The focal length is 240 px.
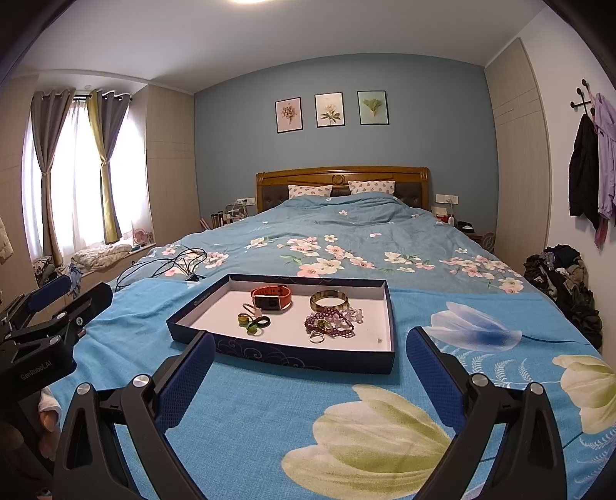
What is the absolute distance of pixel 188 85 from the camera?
2.030m

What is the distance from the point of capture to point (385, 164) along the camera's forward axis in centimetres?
212.7

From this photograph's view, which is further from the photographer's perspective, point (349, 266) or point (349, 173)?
point (349, 173)

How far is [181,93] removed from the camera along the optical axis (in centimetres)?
208.7

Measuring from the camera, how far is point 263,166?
2458 millimetres

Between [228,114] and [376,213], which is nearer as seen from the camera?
[376,213]

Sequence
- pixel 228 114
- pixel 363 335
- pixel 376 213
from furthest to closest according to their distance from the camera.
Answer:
1. pixel 228 114
2. pixel 376 213
3. pixel 363 335

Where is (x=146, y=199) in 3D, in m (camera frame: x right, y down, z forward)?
(-1.770, -0.725, 2.047)

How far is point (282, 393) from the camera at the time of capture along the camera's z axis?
21.2cm

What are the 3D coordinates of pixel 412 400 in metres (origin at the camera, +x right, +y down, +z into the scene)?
(0.099, 0.129, 0.184)

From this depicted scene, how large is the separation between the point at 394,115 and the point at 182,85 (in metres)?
2.525

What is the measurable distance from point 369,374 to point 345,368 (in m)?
0.028

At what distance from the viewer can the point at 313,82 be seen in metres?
1.986

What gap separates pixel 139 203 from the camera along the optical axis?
6.847 ft

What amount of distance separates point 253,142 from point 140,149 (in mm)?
1320

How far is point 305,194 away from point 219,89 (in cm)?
192.1

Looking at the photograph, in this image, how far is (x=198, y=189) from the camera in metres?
2.777

